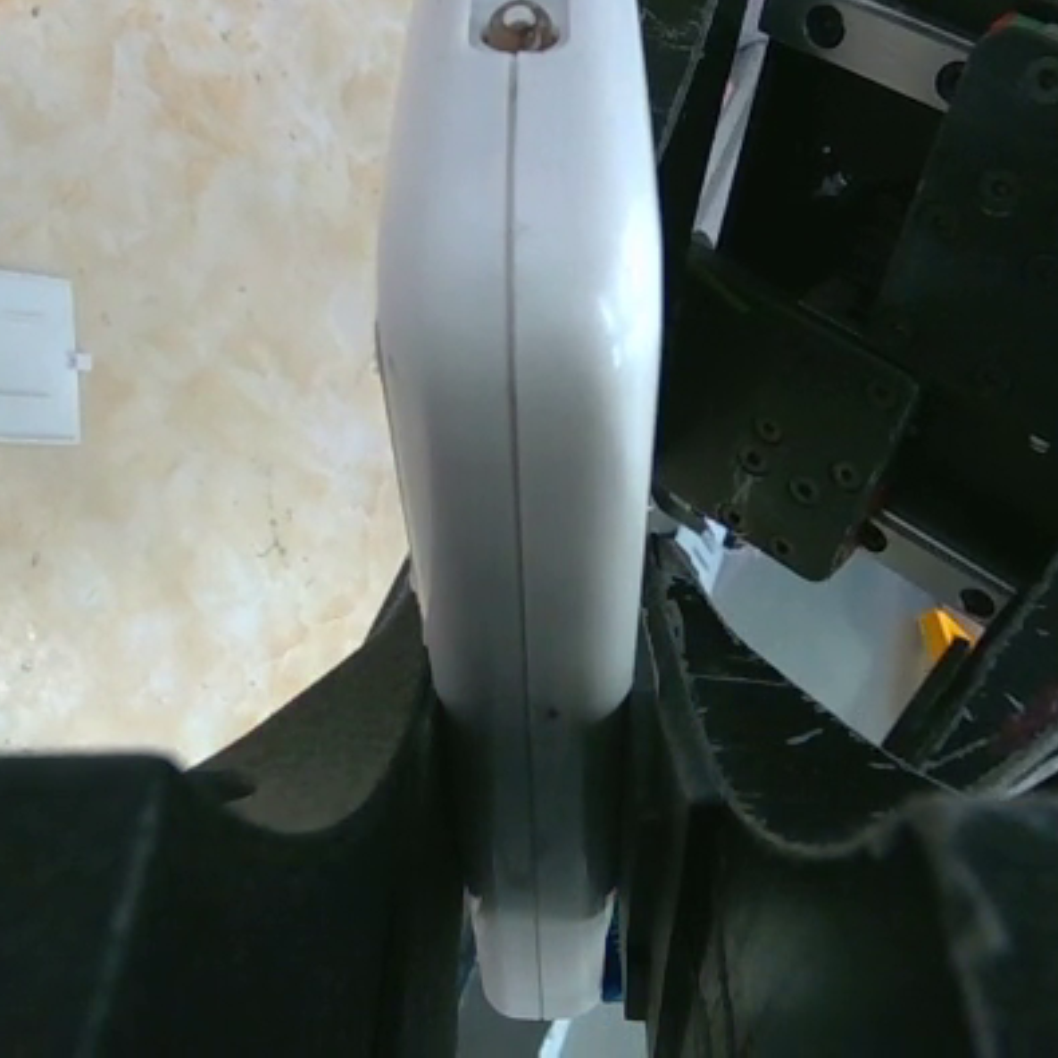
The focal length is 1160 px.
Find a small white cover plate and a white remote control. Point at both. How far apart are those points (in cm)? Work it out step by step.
Small white cover plate: at (22, 352), depth ~ 32.6 cm
White remote control: at (518, 360), depth ~ 6.6 cm
Difference across the image ~ 15.0 cm
Depth difference = 32.6 - 6.6 = 26.0 cm
Straight-line distance = sqrt(difference across the image**2 + depth difference**2) = sqrt(15.0**2 + 26.0**2) = 30.0 cm
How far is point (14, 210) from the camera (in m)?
0.333
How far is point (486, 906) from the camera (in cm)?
11.0
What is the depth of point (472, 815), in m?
0.101
